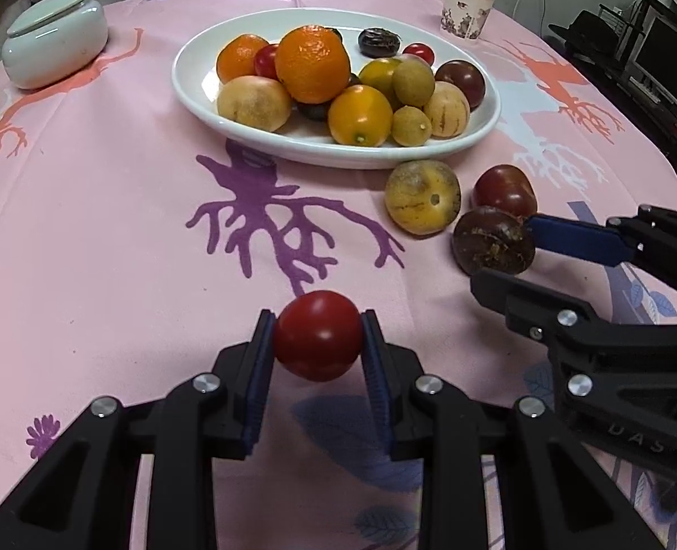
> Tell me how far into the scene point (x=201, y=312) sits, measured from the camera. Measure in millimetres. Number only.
145
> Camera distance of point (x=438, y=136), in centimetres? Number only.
21.5
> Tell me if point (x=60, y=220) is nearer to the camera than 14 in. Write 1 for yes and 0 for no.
1
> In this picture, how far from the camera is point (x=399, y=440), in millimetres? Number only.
70
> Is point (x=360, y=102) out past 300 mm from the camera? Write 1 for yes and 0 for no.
0
